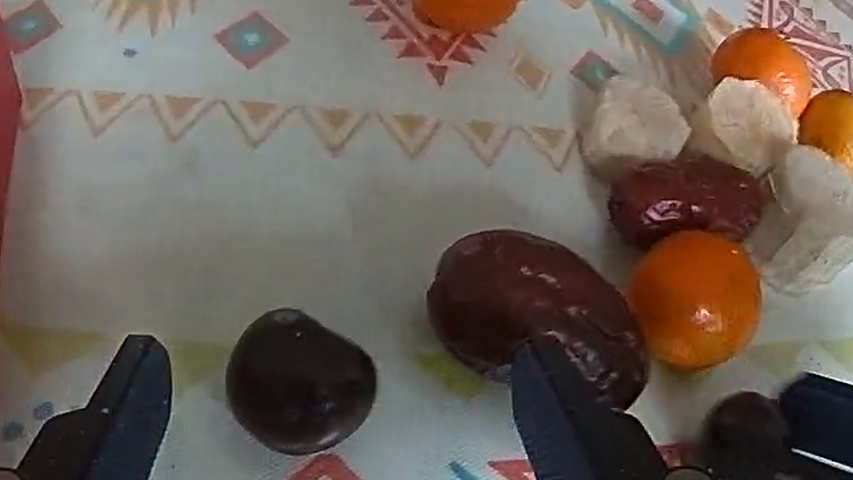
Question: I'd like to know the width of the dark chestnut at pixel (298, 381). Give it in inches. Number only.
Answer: 1.1

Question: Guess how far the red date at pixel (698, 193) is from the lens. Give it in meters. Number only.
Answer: 0.158

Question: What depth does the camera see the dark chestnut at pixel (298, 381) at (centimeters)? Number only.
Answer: 12.0

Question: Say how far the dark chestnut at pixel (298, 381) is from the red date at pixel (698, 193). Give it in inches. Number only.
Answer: 4.3

